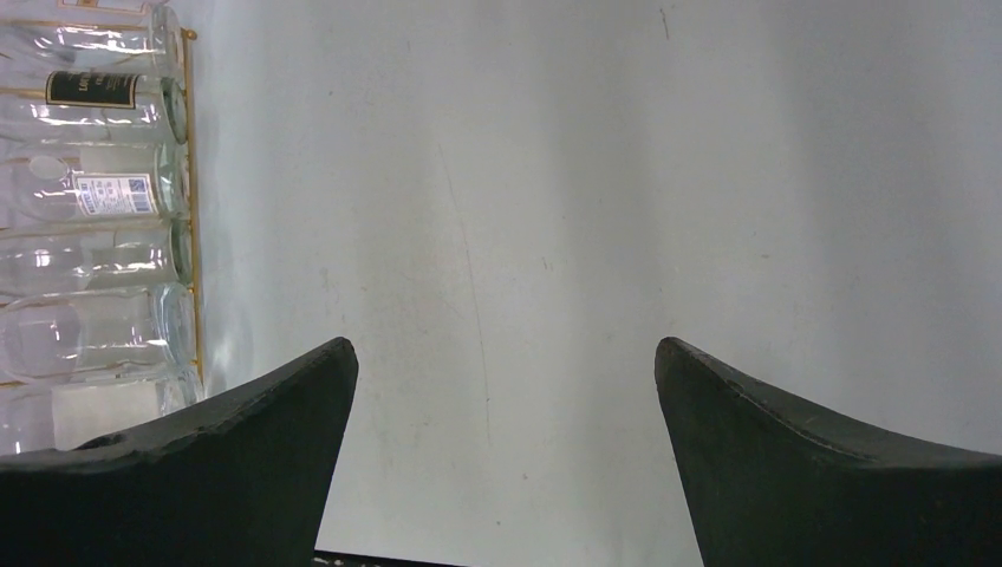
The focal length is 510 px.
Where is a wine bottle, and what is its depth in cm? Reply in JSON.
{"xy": [71, 106], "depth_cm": 54.0}
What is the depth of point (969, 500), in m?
0.047
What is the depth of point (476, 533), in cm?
40.6
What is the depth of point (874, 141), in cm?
29.5
